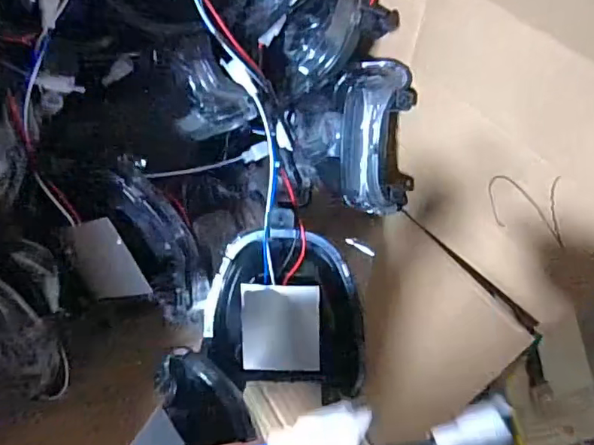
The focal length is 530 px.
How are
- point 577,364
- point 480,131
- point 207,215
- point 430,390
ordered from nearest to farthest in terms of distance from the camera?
point 480,131
point 430,390
point 207,215
point 577,364

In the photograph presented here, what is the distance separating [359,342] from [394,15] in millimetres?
272

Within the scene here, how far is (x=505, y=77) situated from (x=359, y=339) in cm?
23.1

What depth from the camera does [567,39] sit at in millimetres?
308

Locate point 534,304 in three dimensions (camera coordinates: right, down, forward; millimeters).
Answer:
(191, 66, 417)

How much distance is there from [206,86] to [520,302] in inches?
12.14

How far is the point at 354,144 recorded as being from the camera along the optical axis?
1.483 feet

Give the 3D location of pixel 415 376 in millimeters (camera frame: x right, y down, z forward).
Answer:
(101, 130, 449)

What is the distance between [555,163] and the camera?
355 millimetres

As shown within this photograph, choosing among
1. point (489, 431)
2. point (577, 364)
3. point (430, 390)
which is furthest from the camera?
point (577, 364)

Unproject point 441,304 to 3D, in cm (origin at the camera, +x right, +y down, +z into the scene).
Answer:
(12.4, 6.9, 44.9)

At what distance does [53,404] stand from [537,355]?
1.758ft

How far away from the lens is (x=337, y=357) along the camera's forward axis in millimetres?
441

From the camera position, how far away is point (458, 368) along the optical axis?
435mm

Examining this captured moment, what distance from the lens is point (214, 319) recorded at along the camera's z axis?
0.45 metres

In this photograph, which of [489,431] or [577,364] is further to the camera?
[577,364]

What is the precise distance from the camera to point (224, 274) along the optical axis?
44.7 centimetres

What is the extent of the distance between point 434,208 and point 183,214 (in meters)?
0.23

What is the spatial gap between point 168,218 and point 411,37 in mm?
260

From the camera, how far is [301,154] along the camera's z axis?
52.7 centimetres

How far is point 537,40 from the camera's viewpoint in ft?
1.08

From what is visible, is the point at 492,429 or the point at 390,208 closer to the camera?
the point at 492,429

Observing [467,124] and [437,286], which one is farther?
[437,286]
